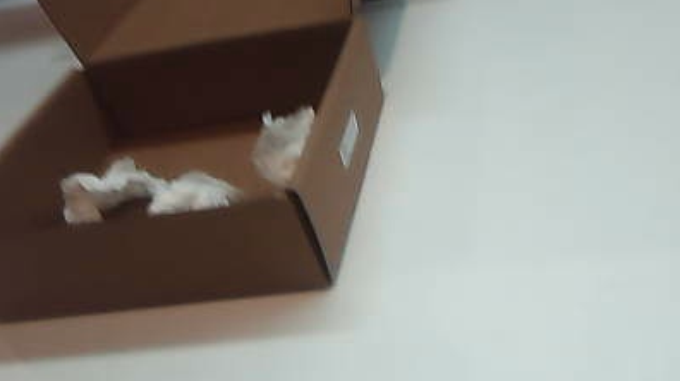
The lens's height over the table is 25.4 centimeters.
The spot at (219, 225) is 4.9 centimeters above the table.
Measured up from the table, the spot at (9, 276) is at 3.2 centimeters.
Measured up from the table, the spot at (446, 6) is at 0.0 centimeters.
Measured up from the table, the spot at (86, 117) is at 3.2 centimeters.
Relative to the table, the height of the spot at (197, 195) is 3.2 centimeters.
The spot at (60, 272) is 3.1 centimeters above the table.
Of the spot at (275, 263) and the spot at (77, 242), the spot at (77, 242) is higher.
